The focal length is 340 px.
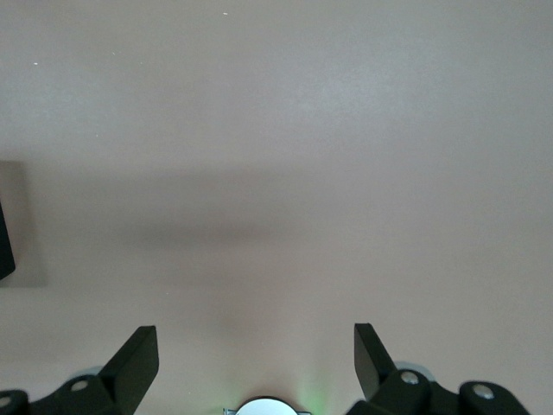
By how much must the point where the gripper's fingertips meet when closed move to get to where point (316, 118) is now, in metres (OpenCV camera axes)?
(0.075, -0.214, 0.403)

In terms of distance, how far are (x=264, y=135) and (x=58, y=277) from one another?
1.652 feet

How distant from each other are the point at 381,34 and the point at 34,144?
63.4cm

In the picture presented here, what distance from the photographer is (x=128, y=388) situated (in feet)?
0.394

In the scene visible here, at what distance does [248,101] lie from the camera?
566 mm

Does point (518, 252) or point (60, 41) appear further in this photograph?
point (518, 252)

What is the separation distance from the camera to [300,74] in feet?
1.809

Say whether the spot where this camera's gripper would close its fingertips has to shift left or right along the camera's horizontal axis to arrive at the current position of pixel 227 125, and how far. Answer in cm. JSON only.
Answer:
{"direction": "left", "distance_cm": 7.7}

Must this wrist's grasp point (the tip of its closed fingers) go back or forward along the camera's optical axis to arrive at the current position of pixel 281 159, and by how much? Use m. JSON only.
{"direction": "forward", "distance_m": 0.423}

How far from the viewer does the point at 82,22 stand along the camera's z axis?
54.7 cm

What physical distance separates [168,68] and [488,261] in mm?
665

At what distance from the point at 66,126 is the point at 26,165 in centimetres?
11.2

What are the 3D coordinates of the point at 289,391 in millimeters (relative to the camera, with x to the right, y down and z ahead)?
(24, 388, 706)

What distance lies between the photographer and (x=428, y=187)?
23.07 inches

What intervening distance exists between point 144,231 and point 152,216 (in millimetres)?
34

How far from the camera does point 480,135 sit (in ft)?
1.839

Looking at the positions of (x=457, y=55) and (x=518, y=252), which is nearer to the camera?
(x=457, y=55)

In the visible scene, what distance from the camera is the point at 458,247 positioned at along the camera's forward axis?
2.001 feet

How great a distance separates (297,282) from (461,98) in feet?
1.410

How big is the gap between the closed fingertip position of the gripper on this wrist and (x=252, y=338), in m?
0.555

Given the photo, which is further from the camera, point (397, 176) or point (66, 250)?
point (66, 250)

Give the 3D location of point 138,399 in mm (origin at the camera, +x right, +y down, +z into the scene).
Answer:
(-54, 73, 127)

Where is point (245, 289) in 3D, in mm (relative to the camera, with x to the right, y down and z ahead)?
(-64, 157, 652)

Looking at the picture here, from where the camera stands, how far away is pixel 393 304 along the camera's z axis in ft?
2.115

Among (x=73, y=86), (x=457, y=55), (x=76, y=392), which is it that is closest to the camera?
(x=76, y=392)

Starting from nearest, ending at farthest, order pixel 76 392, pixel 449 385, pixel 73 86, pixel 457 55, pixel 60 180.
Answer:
1. pixel 76 392
2. pixel 457 55
3. pixel 73 86
4. pixel 60 180
5. pixel 449 385

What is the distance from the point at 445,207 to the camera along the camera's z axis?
1.946ft
